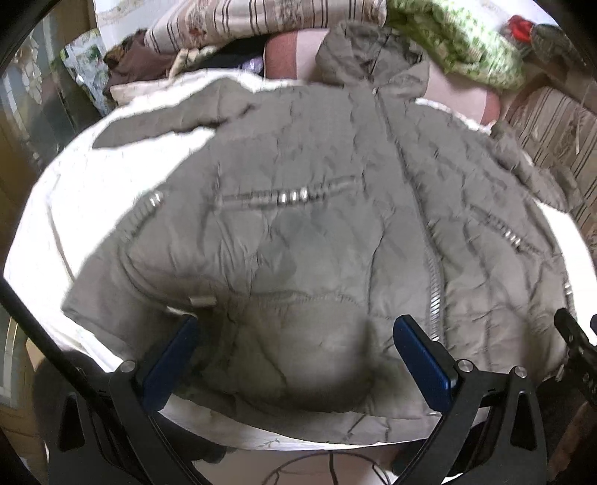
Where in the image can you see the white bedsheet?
[75, 208]

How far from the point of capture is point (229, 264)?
0.163 metres

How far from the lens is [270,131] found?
0.271 meters

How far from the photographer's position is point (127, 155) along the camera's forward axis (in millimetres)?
310

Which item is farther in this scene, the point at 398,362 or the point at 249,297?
the point at 249,297

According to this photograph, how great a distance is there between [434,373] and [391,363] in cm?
6.2

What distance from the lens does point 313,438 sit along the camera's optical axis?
11.6 centimetres

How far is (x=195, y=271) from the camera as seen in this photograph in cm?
14.0

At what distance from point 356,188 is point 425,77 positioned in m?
0.490

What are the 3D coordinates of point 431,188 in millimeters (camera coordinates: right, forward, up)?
(143, 211, 67)

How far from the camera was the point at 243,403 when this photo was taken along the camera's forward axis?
0.399 ft

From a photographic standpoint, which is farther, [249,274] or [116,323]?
[249,274]

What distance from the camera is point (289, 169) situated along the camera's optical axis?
21.8 cm

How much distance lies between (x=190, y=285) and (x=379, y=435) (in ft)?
0.538

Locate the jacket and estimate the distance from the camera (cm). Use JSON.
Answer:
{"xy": [320, 261], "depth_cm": 15.5}

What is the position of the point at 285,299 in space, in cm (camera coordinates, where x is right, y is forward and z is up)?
(-0.8, 14.4, -3.1)

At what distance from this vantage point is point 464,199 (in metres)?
0.200

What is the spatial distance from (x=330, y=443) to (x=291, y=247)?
14.8cm

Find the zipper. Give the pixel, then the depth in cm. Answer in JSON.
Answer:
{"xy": [433, 294], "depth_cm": 13.9}

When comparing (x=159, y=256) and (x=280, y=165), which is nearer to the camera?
(x=159, y=256)
